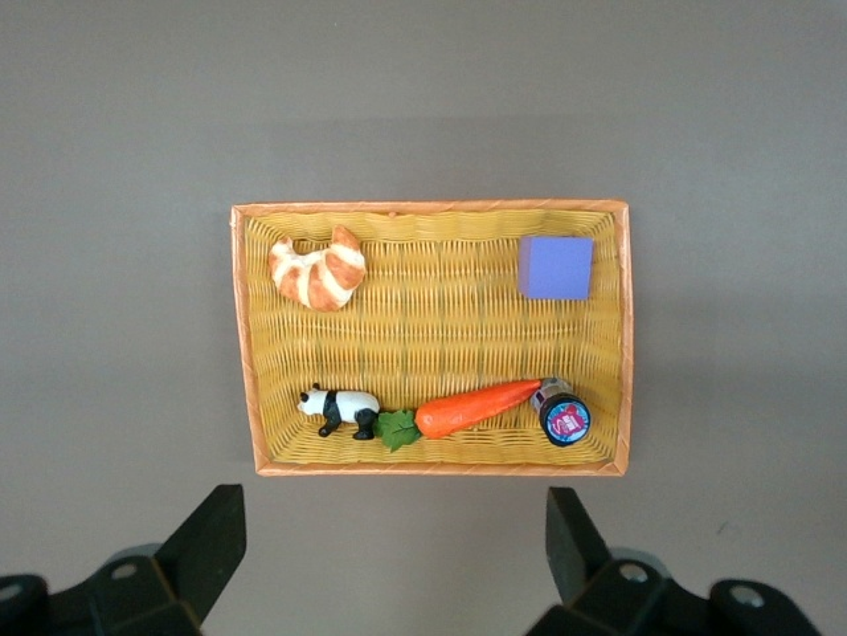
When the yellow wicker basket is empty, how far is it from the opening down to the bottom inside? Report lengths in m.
0.06
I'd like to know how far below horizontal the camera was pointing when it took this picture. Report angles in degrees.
83
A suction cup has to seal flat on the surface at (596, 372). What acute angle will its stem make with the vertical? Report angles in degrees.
61
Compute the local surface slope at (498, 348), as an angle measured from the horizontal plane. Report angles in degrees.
1
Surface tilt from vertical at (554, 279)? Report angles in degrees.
89
